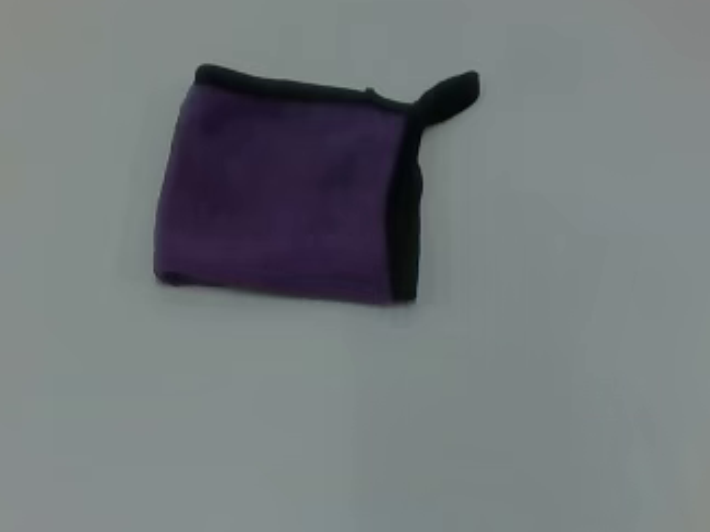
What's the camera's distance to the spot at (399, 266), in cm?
The spot at (399, 266) sits about 57.6 cm away.
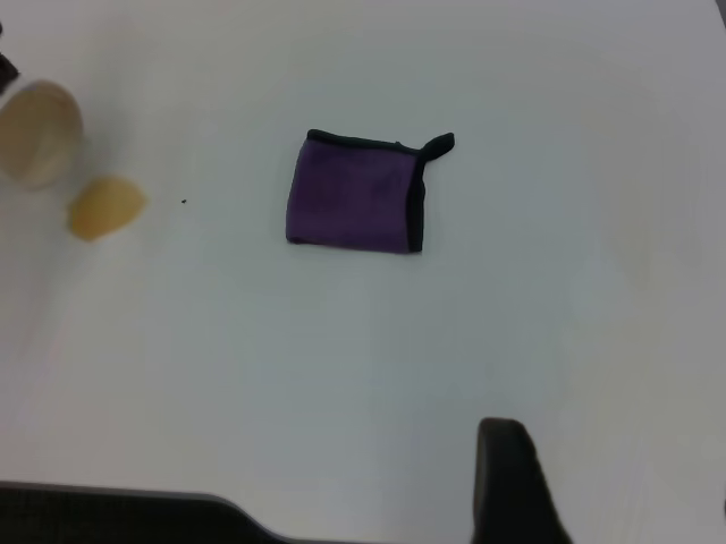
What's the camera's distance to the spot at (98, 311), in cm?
The spot at (98, 311) sits about 54.0 cm away.
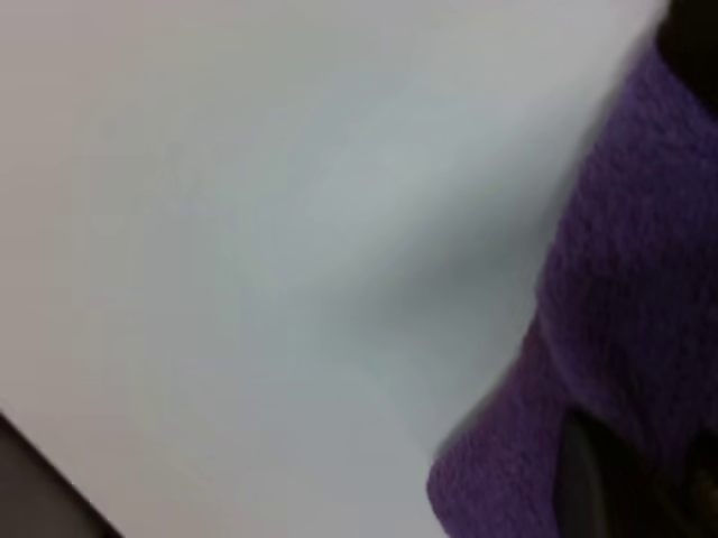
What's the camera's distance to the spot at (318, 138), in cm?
The spot at (318, 138) sits about 14.3 cm away.
